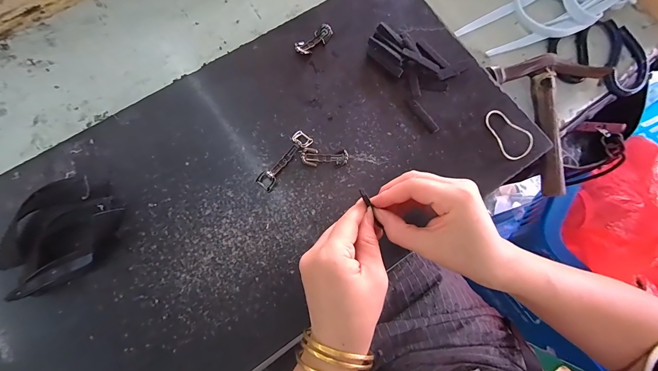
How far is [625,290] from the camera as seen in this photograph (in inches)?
10.85

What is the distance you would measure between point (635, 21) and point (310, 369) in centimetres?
59.7

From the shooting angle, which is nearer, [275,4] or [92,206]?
[92,206]

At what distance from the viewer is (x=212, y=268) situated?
29.4 centimetres

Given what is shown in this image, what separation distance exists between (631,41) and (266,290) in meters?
0.56

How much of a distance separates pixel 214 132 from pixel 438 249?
0.25m

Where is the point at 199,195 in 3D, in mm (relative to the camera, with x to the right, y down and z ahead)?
(-133, 10, 311)

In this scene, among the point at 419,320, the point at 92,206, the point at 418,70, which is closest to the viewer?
the point at 92,206

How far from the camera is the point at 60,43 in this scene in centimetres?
37.9

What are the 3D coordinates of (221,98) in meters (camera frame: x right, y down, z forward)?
(-0.119, -0.097, 0.336)

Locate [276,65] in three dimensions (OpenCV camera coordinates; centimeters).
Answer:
(-6.0, -13.8, 34.9)

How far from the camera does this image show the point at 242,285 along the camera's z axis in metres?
0.29

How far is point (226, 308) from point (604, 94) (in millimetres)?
520

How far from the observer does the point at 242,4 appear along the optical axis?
403mm

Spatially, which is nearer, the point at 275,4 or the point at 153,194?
the point at 153,194

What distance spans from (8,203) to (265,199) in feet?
0.84

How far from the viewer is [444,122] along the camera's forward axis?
0.34 m

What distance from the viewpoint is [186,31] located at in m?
0.39

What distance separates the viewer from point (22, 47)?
1.232ft

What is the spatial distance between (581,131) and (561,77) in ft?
0.30

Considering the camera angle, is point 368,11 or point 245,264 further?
point 368,11

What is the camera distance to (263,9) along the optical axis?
15.89 inches

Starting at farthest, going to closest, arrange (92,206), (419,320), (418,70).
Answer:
1. (419,320)
2. (418,70)
3. (92,206)
